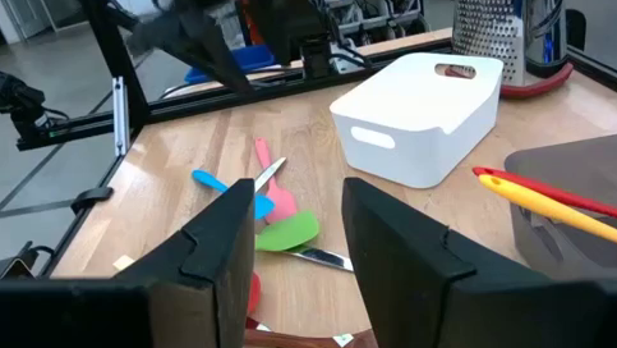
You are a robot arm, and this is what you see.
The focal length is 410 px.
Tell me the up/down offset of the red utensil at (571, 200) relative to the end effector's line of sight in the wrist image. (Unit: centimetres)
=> 9.9cm down
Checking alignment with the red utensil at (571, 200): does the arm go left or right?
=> right
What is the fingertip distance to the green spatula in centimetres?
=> approx. 33.7cm
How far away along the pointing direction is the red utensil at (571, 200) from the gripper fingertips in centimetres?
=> approx. 16.1cm
